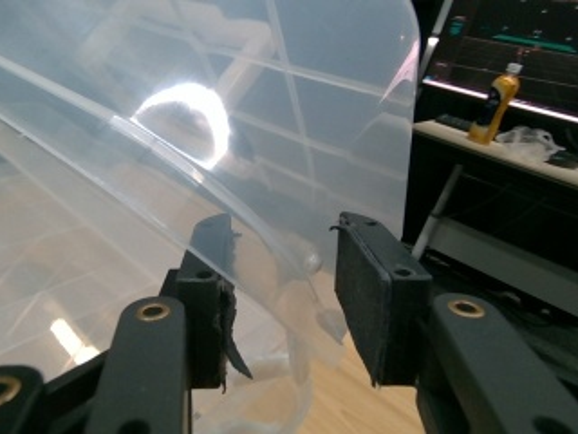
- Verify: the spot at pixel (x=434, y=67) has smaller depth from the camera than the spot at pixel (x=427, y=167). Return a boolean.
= True
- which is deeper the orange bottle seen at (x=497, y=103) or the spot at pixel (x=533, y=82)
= spot at pixel (x=533, y=82)
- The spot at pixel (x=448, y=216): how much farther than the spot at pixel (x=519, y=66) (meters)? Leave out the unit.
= 0.37
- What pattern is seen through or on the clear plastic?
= Pale straight lines cross it in a grid, like ceiling panels.
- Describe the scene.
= Two black gripper fingers reach toward a large piece of clear plastic that reflects bright lights. Below it is a light wood-look surface. In the background on the right, a desk holds a drink bottle and a crumpled plastic bag in front of a screen.
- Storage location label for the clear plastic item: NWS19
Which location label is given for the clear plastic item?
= The clear plastic item's location label is NWS19.
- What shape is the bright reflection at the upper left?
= A curved arc, like a partial ring
